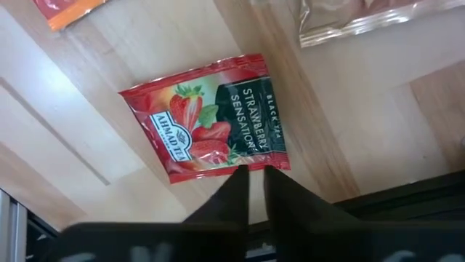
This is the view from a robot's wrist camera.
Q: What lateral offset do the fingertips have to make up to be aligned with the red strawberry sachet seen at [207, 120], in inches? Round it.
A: Laterally, the red strawberry sachet seen at [207, 120] lies away from the gripper tips by 1 in left.
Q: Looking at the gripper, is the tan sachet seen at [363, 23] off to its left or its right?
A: To center on the tan sachet seen at [363, 23], the arm must translate right.
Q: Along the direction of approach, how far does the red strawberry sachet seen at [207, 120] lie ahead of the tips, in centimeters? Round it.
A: Along the gripper's pointing direction, the red strawberry sachet seen at [207, 120] lies ahead of the fingertips by 2 cm.
